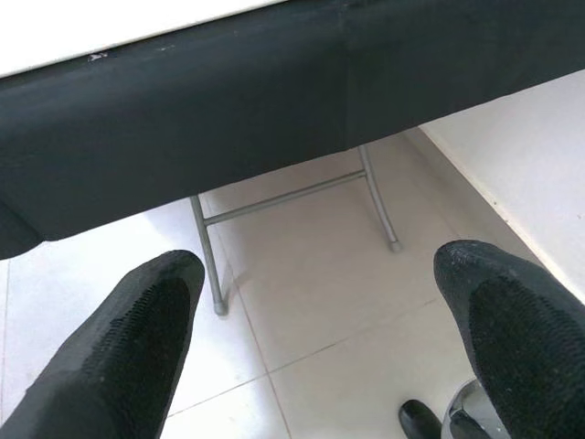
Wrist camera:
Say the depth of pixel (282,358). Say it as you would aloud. Eight hundred sixty-nine millimetres.
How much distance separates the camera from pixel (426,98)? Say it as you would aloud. Three hundred fifty-nine millimetres.
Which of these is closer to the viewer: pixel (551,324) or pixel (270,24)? Pixel (551,324).
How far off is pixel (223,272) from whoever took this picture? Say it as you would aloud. One thousand five millimetres.
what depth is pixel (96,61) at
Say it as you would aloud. Two hundred fifty millimetres.
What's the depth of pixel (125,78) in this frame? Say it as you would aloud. Two hundred fifty-two millimetres.
